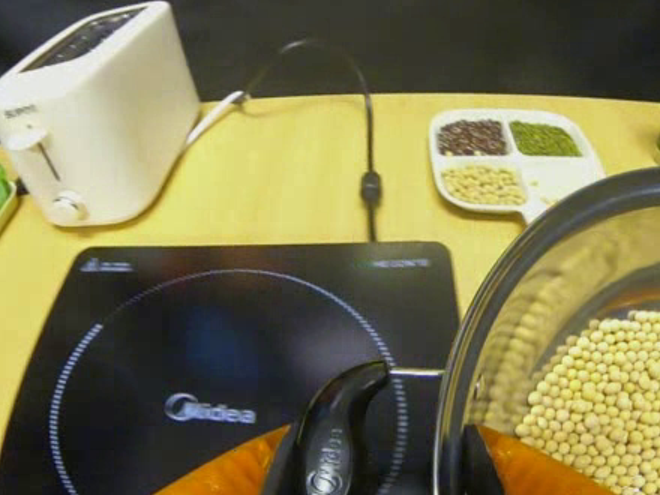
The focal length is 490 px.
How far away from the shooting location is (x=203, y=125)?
49.9 cm

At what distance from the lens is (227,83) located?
59.3cm

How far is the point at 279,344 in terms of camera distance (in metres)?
0.253

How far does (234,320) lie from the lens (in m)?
0.267

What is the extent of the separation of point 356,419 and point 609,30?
2.066 ft

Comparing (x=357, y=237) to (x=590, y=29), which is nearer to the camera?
(x=357, y=237)

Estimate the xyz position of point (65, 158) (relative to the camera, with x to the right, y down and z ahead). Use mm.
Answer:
(-215, -77, 338)

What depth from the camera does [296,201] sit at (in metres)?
0.407

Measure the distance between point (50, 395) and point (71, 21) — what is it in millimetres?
545

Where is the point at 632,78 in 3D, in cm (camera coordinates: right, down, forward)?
(42.2, -27.3, 54.3)

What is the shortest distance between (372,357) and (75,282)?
0.211 metres

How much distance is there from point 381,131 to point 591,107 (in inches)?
9.70

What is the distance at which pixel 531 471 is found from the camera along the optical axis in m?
0.104

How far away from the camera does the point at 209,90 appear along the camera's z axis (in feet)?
1.972

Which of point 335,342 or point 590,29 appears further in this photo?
point 590,29

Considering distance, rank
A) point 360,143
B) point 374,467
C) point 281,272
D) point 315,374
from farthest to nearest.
1. point 360,143
2. point 281,272
3. point 315,374
4. point 374,467

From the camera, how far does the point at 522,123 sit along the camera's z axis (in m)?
0.437

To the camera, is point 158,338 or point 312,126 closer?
point 158,338

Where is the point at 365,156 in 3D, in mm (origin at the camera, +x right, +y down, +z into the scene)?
(32, -97, 443)

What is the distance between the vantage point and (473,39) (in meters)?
0.530

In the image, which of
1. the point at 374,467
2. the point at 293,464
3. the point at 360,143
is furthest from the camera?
the point at 360,143

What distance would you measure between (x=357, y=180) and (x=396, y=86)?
251mm

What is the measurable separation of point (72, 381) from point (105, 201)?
193 millimetres
